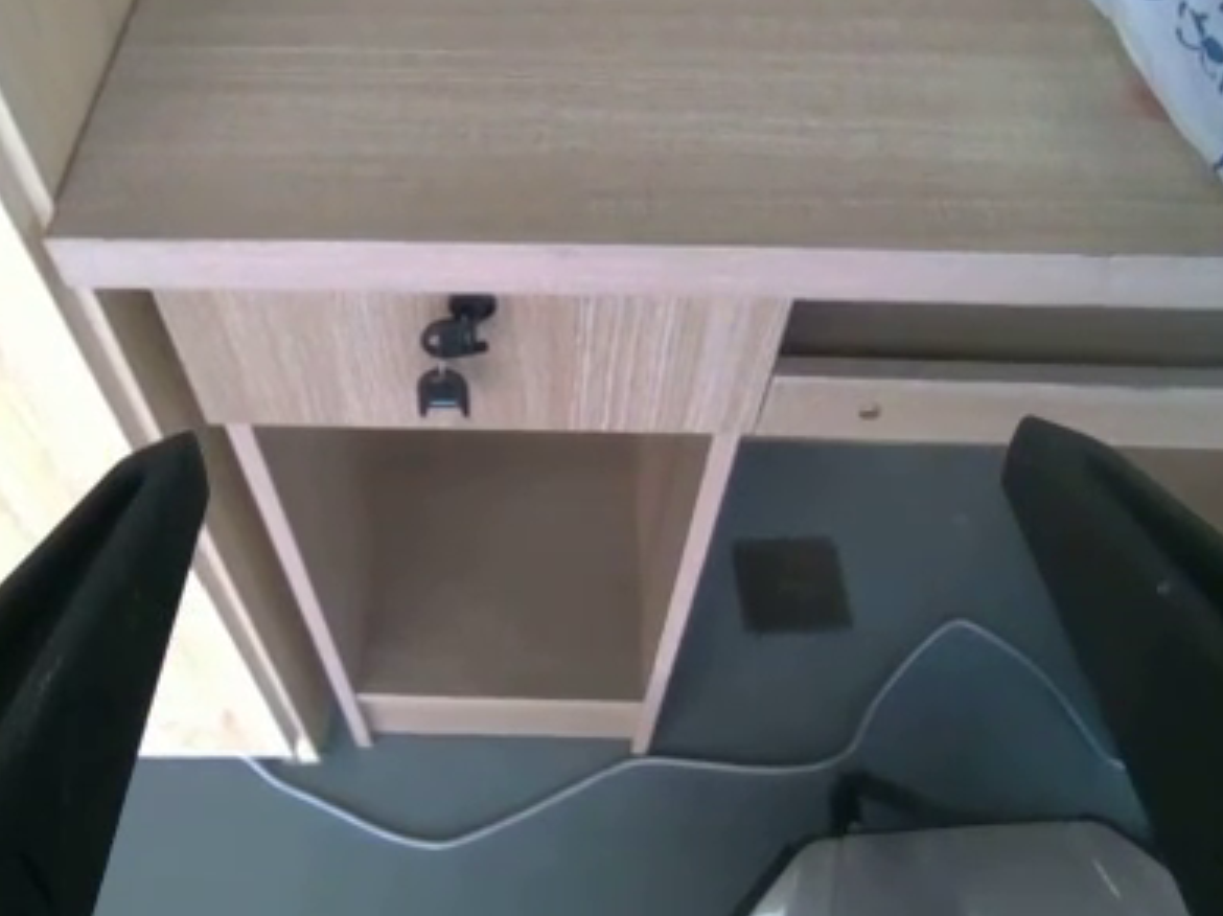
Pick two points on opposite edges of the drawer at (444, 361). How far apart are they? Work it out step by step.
Real span ≈ 29.7 cm
Endpoints: (182, 359), (769, 365)
Span in pixels = √((769 - 182)² + (365 - 359)²) = 587 px
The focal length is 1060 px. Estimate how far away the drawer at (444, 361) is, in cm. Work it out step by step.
Distance from the camera = focal length × real span / span in pixels = 1060 × 29.7 / 587 = 53.6 cm
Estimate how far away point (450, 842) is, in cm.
105.0
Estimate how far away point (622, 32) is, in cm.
53.1
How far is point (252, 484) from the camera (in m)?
0.667
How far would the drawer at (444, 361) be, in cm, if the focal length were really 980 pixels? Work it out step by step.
Distance from the camera = focal length × real span / span in pixels = 980 × 29.7 / 587 = 49.6 cm
